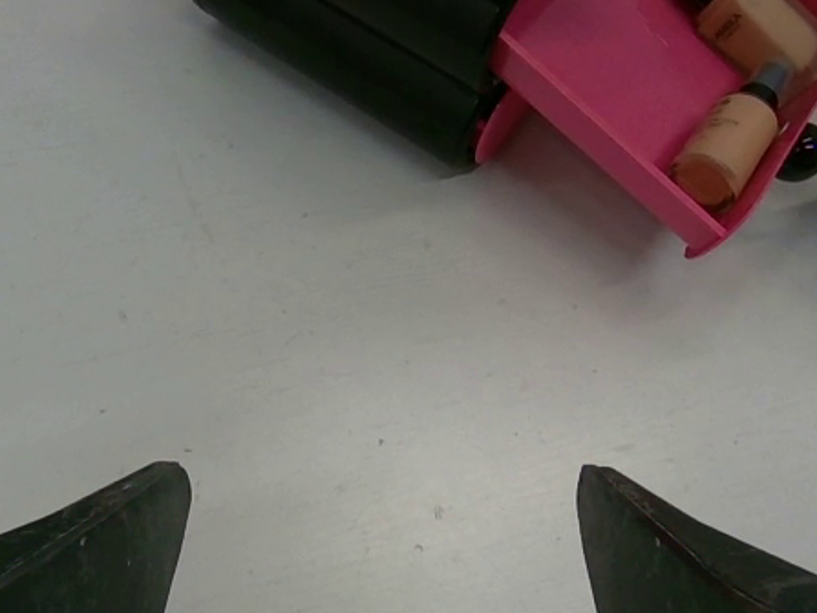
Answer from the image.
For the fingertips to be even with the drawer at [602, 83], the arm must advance 0.277 m.
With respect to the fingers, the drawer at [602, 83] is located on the right.
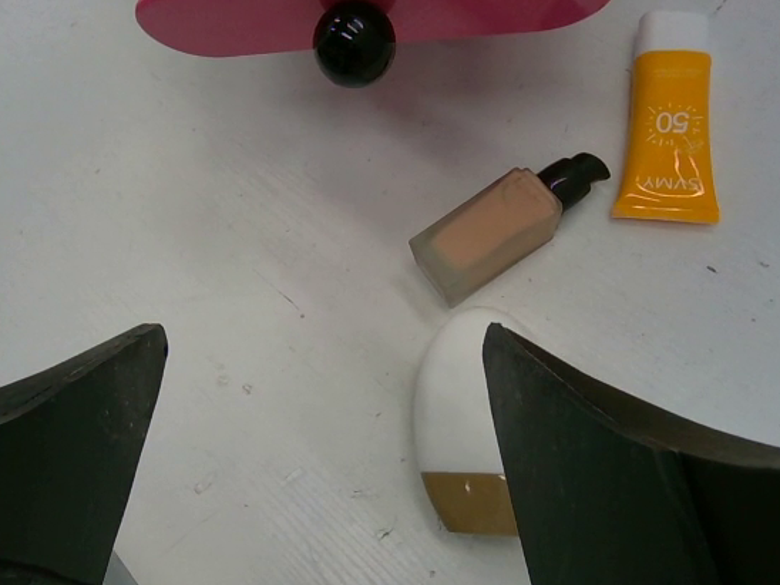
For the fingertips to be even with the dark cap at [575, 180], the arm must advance 0.123 m.
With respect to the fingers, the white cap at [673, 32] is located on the right.
